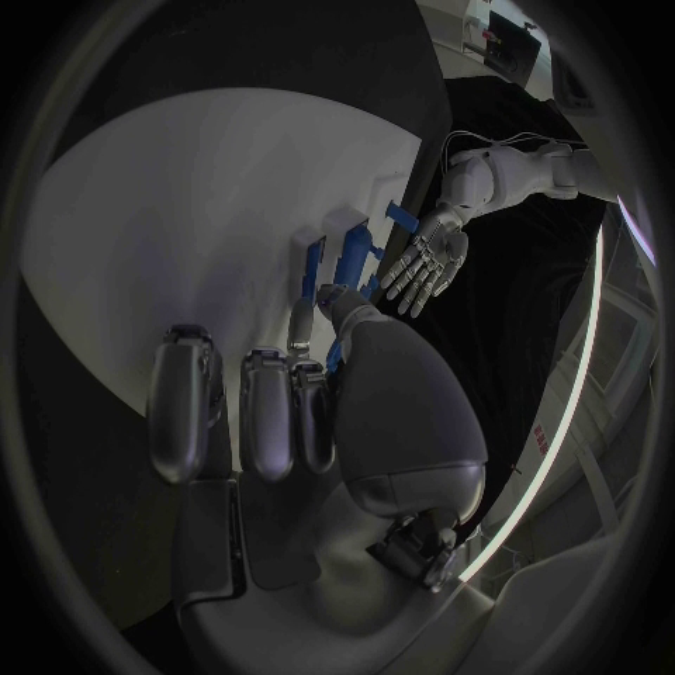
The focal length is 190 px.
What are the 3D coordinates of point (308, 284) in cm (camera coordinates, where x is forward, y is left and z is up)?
(12.9, 1.6, 2.9)

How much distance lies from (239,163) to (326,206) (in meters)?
0.076

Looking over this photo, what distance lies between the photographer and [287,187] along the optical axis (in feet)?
0.289

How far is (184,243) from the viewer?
5.7 centimetres

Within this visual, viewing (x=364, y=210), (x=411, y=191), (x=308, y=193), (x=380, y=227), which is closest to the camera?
(x=308, y=193)

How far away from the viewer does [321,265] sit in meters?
0.139

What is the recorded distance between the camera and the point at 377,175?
0.545 feet

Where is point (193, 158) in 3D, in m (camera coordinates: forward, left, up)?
(0.044, 0.048, 0.049)

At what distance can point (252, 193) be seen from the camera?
0.073m

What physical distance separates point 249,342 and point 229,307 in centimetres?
3.5

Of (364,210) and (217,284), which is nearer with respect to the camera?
(217,284)

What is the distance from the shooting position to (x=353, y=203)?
0.155m

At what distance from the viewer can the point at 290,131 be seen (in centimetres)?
6.9

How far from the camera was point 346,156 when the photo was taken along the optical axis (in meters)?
0.113

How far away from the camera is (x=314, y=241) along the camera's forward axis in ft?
0.366

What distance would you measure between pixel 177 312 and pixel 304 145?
0.091 m

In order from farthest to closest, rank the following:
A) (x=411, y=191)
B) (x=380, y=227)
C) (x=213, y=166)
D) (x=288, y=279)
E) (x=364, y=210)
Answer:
(x=411, y=191)
(x=380, y=227)
(x=364, y=210)
(x=288, y=279)
(x=213, y=166)

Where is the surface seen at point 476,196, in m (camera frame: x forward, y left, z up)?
(0.295, -0.308, 0.242)

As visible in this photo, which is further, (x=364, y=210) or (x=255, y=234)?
(x=364, y=210)

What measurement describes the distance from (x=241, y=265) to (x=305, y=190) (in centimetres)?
5.2

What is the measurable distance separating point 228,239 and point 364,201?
14.5 cm

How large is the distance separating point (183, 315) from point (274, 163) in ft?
0.231

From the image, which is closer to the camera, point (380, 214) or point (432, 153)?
point (380, 214)
